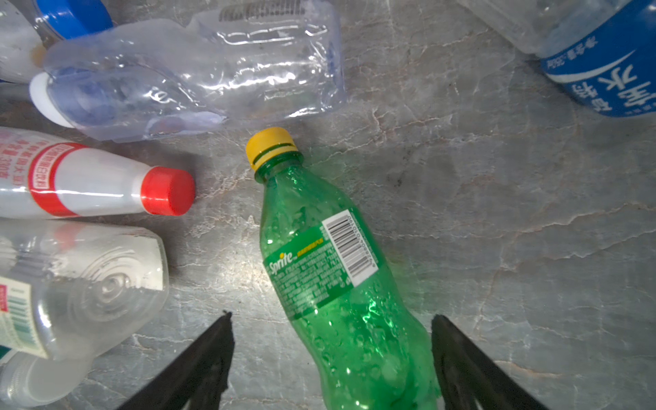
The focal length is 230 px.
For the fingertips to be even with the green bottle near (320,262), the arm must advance 0.7 inches.
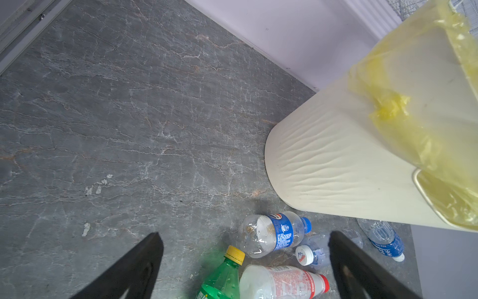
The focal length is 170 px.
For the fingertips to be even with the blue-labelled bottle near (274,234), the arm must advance 5.2 inches.
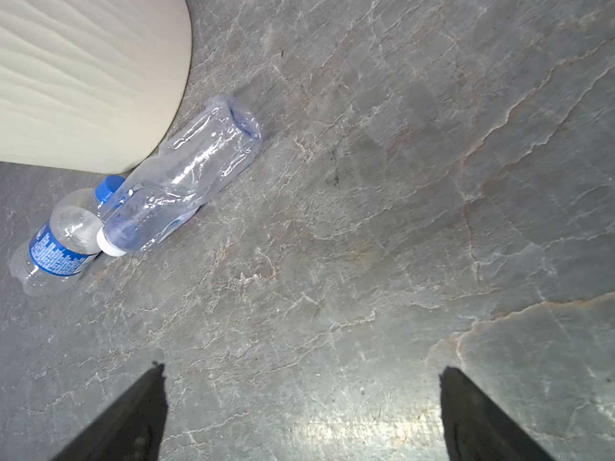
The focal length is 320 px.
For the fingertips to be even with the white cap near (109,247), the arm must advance 7.3 inches.
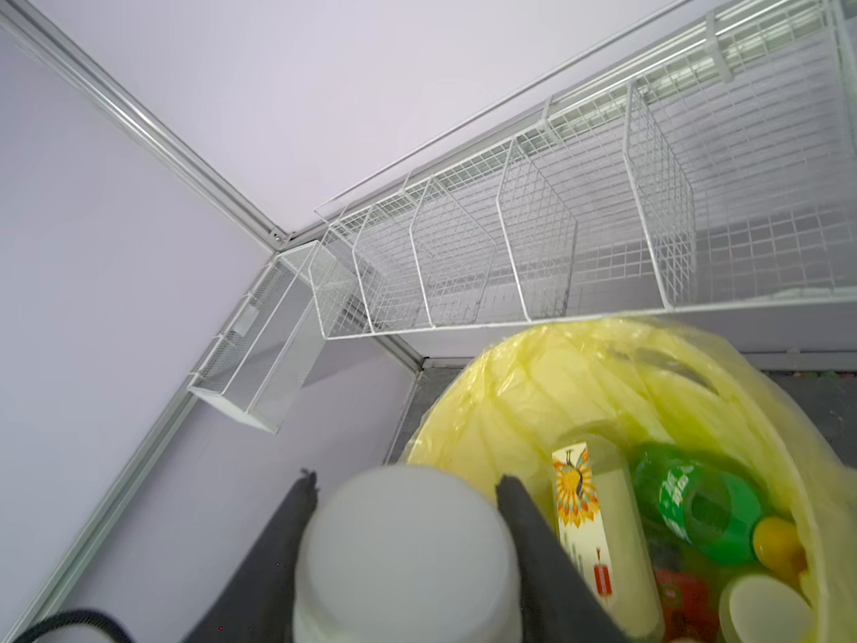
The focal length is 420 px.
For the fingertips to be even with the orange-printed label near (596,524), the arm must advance 6.0 inches.
